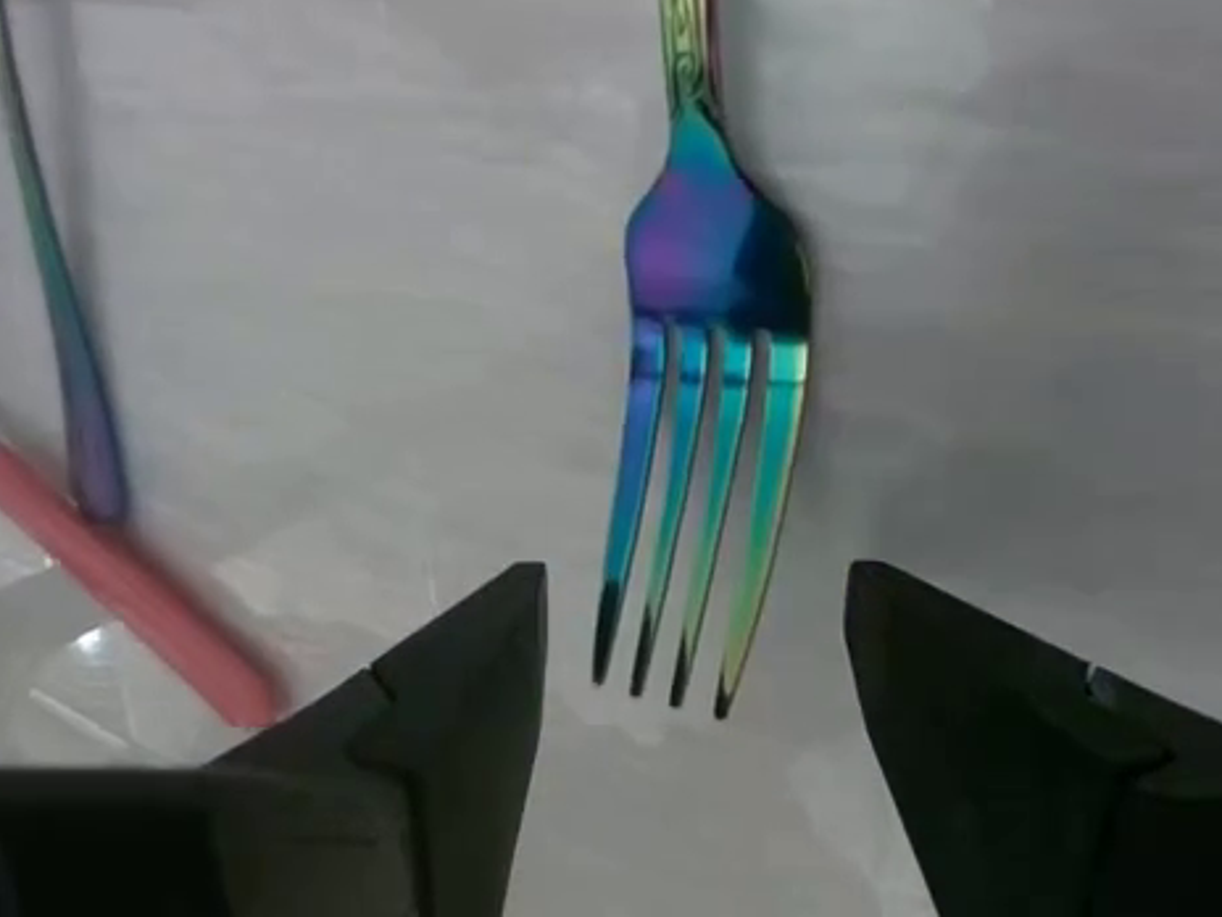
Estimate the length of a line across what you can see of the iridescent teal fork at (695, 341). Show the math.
Actual size ≈ 2.3 cm
Opposite edges: (634, 337), (807, 350)
Size in the image = √((807 − 634)² + (350 − 337)²) = 173 px
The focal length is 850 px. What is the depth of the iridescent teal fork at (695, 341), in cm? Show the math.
Distance = focal length × actual size / size in the image = 850 × 2.3 / 173 = 11.3 cm
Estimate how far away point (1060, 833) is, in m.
0.06
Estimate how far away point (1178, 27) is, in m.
0.08
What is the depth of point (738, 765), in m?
0.14
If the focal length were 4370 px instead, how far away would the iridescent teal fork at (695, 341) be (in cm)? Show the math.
Distance = focal length × actual size / size in the image = 4370 × 2.3 / 173 = 58.1 cm
